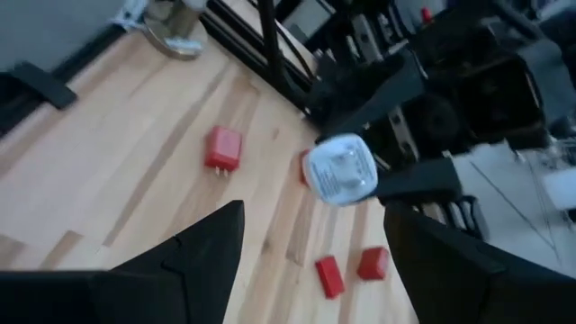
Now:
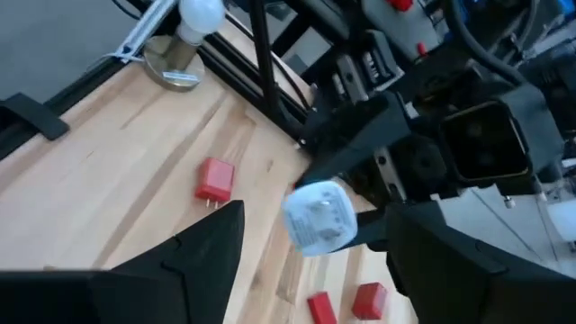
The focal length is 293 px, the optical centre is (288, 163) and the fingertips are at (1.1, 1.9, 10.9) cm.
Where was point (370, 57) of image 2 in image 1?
[384, 16]
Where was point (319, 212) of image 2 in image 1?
[343, 162]
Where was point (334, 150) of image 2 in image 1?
[351, 110]
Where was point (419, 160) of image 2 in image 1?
[432, 119]
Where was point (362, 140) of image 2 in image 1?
[379, 99]
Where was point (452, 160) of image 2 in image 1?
[464, 118]
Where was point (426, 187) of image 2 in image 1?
[438, 144]
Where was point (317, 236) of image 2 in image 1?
[340, 186]
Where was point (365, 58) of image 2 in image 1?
[380, 17]
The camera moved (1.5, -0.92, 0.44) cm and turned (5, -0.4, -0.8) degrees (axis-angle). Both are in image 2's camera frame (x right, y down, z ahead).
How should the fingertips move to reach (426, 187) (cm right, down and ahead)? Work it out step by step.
Match in image 1: (438, 144)
Lens distortion: small
Without the rotation = (438, 144) rotated by (-5, 0.4, 0.8) degrees = (440, 172)
Shift in y = 172 - 187 = -15 px
Pixels from centre = 172 - 163 = 9 px
Depth = (focal length * move down - pixels from centre * move ahead) / shift = (293 * (-0.92) - 9 * 0.44) / (-15) = (-269.56 - 3.96) / (-15) = -273.52 / (-15) = 18.2 cm
Right of the camera = (x - centre x) * depth / focal length = (426 - 288) * 18.2 / 293 = 8.6 cm
Down from the camera = (y - centre y) * depth / focal length = (187 - 163) * 18.2 / 293 = 1.5 cm
From the fingertips = (right, down, depth) - fingertips = (8.6, 1.5, 18.2) - (1.1, 1.9, 10.9) = (7.5, -0.4, 7.3) cm
Would the fingertips close on that exact spot? no
